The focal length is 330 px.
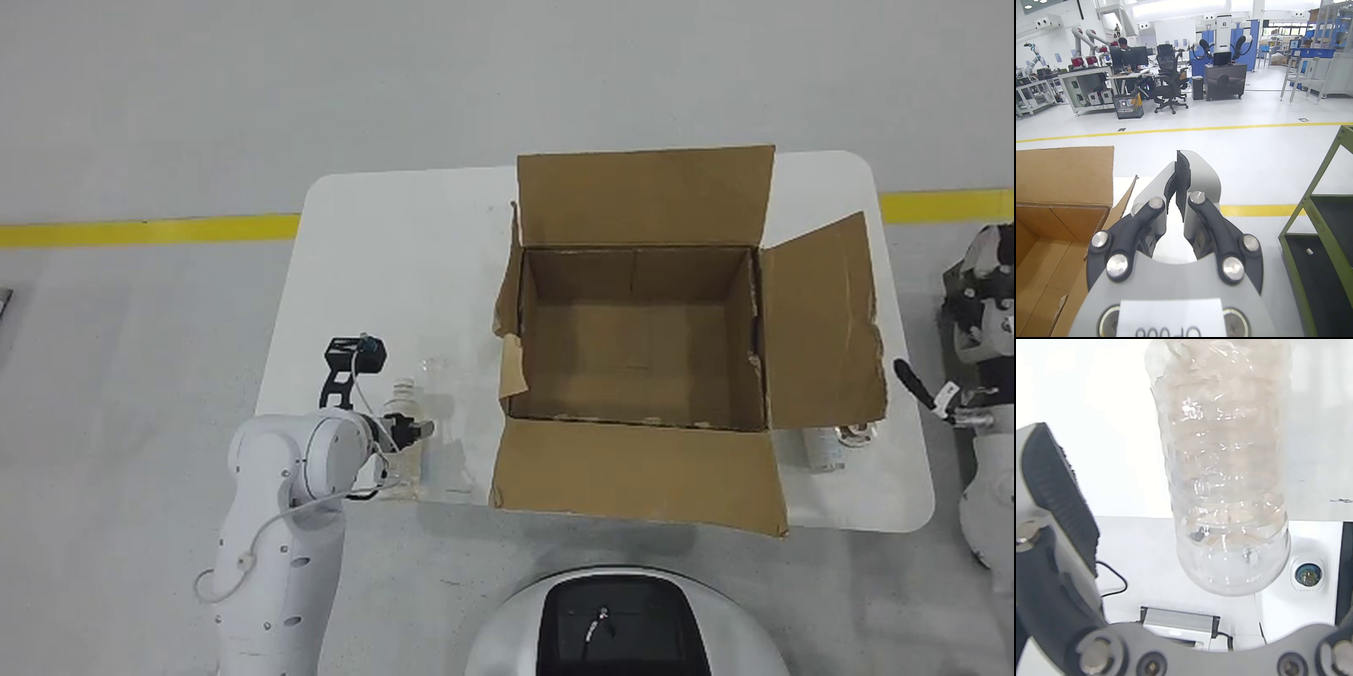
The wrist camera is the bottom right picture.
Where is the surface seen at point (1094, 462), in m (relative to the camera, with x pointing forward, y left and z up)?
(0.231, 0.061, 0.031)

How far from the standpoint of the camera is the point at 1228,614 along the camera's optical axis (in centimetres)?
124.0

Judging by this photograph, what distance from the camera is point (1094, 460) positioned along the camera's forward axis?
230 mm

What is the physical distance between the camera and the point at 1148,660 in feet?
0.229

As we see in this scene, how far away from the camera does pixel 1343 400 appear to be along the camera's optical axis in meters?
0.178

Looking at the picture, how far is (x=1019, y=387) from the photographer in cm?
20.5

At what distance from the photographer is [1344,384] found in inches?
6.76

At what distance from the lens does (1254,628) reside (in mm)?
1250

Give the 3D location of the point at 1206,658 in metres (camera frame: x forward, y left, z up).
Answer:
(0.067, -0.004, -0.028)

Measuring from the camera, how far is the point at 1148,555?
1.131 m

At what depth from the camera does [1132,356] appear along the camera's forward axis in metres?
0.182
